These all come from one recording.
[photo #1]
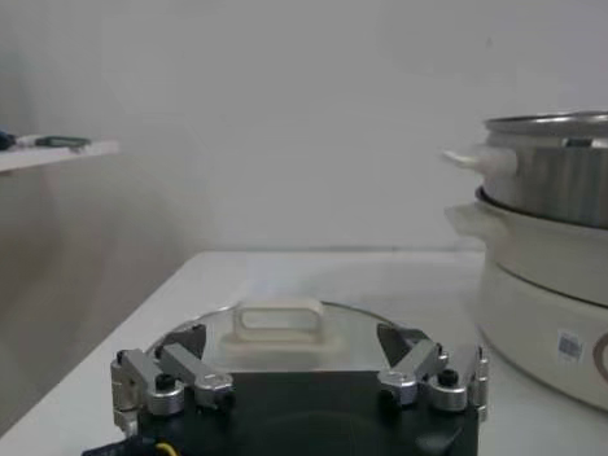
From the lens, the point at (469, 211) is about 421 millimetres away.
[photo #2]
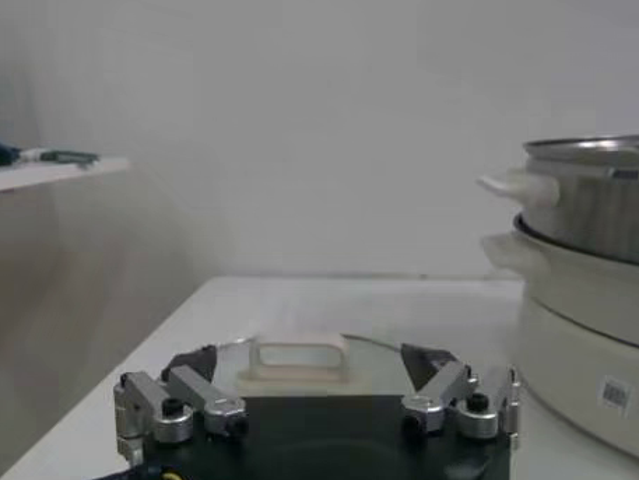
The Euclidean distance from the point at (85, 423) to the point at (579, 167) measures 447 millimetres.
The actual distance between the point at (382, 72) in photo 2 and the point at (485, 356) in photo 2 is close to 419 millimetres.
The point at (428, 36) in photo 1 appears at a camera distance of 659 millimetres.
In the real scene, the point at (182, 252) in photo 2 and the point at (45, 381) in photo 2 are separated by 412 millimetres, point to point.
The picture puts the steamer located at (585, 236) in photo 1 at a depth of 313 millimetres.
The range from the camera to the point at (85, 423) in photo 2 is 385 millimetres.
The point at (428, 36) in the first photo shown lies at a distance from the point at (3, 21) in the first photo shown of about 718 millimetres.
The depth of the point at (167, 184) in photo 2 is 751 millimetres.
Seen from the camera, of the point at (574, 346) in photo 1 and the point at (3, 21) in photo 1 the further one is the point at (3, 21) in photo 1.
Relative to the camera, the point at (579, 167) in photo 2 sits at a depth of 342 millimetres.
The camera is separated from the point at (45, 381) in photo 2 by 866 millimetres.
